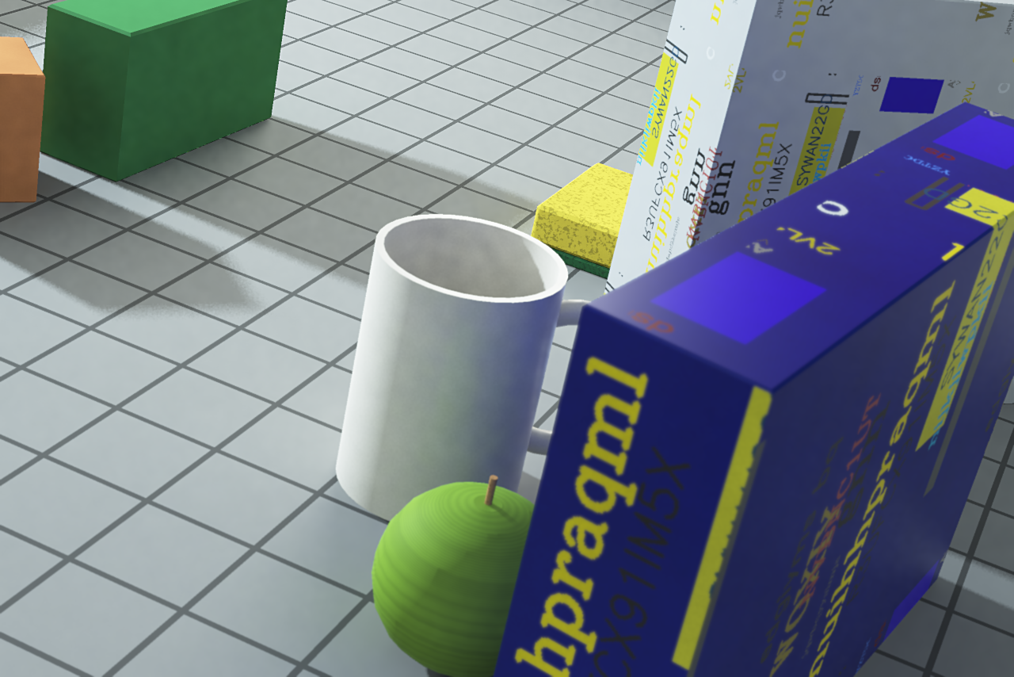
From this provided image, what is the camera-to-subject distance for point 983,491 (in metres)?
0.76

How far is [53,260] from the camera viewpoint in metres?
0.78

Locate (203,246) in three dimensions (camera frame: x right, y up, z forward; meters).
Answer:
(-0.147, 0.045, 0.828)

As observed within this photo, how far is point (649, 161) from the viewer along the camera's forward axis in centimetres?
74.7

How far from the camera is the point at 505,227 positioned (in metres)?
0.67

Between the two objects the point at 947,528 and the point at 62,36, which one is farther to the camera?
the point at 62,36

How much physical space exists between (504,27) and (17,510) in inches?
28.47

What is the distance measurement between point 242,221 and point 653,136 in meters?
0.23

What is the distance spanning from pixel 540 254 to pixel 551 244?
0.770 ft

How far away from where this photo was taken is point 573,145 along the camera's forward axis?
105.4 cm

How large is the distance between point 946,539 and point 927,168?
183 mm

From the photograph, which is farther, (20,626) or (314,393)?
(314,393)

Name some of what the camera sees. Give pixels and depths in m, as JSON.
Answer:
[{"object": "mug", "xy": [450, 359], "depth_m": 0.614}]

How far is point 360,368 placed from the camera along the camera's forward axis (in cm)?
64.1

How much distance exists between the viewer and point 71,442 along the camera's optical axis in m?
0.65

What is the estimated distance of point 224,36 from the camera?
0.92m

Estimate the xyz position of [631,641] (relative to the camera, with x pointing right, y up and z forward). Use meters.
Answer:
(0.031, -0.076, 0.427)

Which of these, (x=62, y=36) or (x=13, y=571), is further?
(x=62, y=36)
